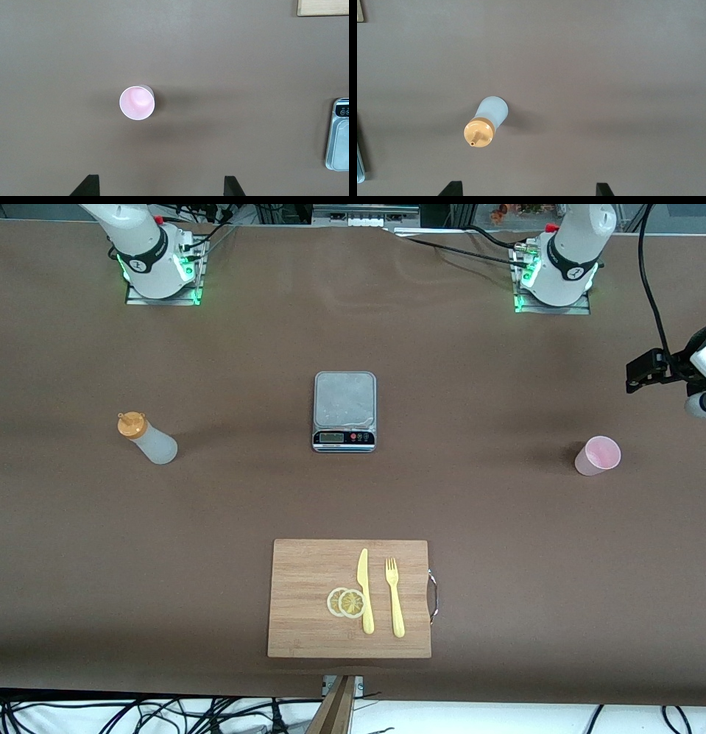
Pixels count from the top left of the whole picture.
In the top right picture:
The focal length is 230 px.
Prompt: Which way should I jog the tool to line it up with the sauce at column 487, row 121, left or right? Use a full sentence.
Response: Measured against the claw, the sauce at column 487, row 121 lies left.

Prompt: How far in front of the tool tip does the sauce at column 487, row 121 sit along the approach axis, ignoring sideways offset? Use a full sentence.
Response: The forward distance from the fingertips along the gripper's axis to the sauce at column 487, row 121 is 0.257 m.

